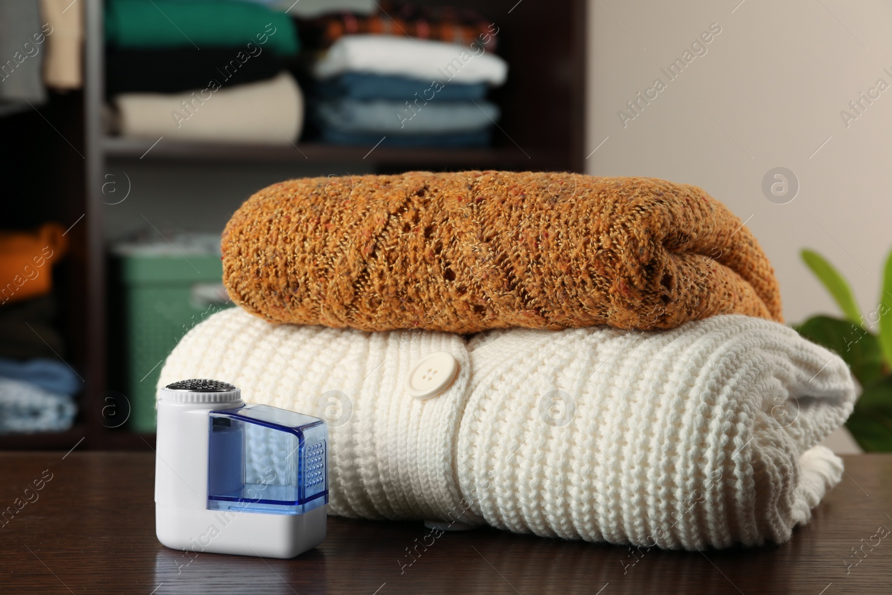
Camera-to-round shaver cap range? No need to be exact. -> It's 59 cm away.
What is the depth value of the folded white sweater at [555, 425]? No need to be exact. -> 59 cm.
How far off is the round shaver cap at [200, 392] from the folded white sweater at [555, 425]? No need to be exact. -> About 16 cm, straight-line.
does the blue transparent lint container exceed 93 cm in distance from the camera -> No
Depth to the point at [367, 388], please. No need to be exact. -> It's 63 cm away.
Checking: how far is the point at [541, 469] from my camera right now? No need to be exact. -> The camera is 59 cm from the point at [541, 469].
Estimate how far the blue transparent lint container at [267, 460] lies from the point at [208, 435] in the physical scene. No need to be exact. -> roughly 3 cm
